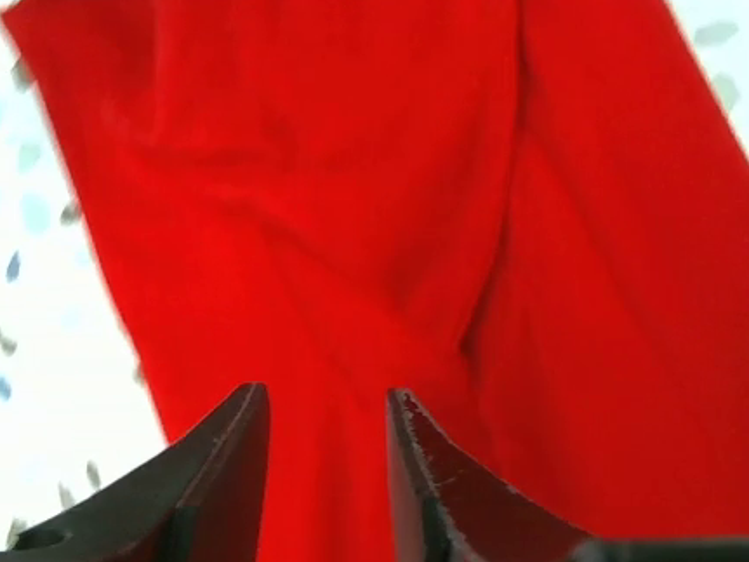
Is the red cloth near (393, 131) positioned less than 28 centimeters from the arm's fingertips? yes
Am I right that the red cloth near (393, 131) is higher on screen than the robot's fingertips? yes
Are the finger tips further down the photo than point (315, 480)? no
